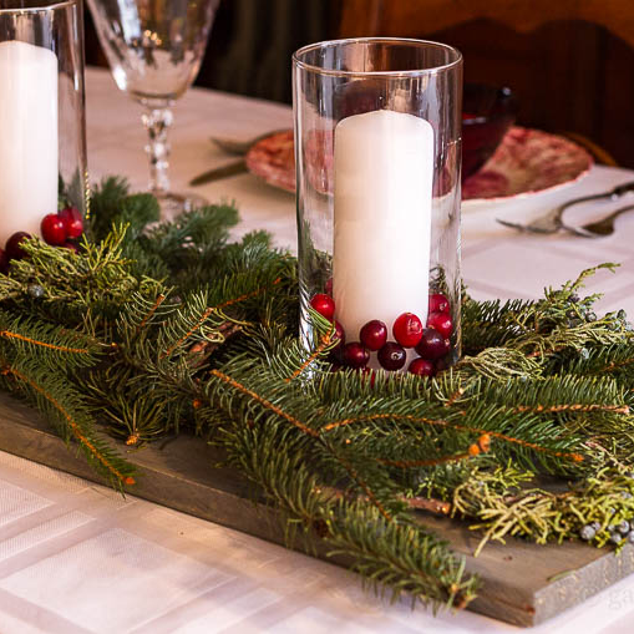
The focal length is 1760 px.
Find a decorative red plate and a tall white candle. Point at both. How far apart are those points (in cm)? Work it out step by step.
Decorative red plate: at (492, 181), depth ≈ 152.2 cm
Tall white candle: at (383, 217), depth ≈ 99.4 cm
Offset across the image ≈ 11.2 cm
Depth offset = 152.2 - 99.4 = 52.8 cm
Straight-line distance = sqrt(offset across the image^2 + depth offset^2) = sqrt(11.2^2 + 52.8^2) = 54.0 cm
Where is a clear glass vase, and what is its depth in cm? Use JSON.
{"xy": [381, 198], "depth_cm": 98.9}
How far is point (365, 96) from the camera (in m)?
0.963
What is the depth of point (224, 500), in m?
0.955
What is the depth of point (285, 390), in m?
0.976
